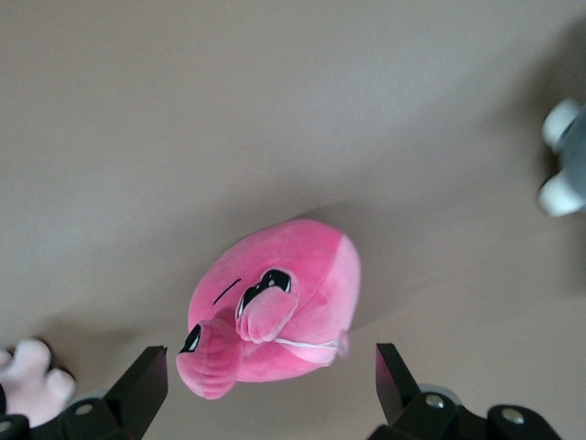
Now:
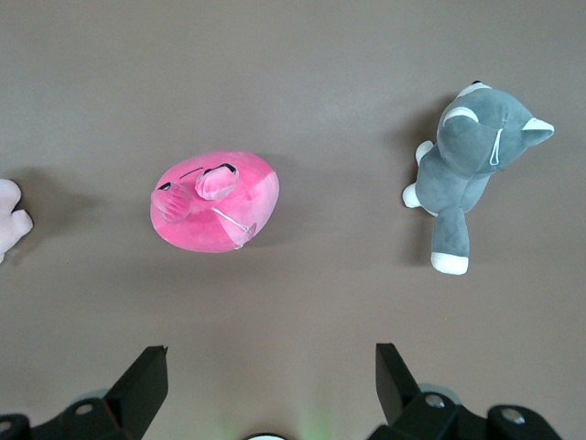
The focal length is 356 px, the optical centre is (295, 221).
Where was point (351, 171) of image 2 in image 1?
[450, 190]
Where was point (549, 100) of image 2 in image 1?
out of view
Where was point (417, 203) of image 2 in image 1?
[573, 206]
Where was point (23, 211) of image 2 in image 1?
[57, 370]
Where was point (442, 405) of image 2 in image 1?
on the gripper
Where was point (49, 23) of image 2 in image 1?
[9, 142]
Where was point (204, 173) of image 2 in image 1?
[244, 303]
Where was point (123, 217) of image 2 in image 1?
[170, 343]
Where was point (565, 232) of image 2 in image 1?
out of view
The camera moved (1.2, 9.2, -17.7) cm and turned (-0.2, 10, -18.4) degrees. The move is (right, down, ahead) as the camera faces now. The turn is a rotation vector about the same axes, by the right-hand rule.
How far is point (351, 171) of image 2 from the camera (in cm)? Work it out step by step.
Match in image 1: (450, 190)
Lens distortion: small
Corrected for the turn = (450, 190) rotated by (0.2, -10, 18.4) degrees = (383, 229)
Shift in y = 229 - 171 = 58 px
Pixels from centre = 229 - 221 = 8 px
Depth = (focal length × move down - pixels from centre × move ahead) / shift = (356 × 9.2 - 8 × (-17.7)) / 58 = (3275.2 - (-141.6)) / 58 = 3416.8 / 58 = 58.9 cm
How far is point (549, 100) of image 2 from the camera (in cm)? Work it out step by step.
Match in image 1: out of view, so can't triangulate
Depth ≈ 57.3 cm
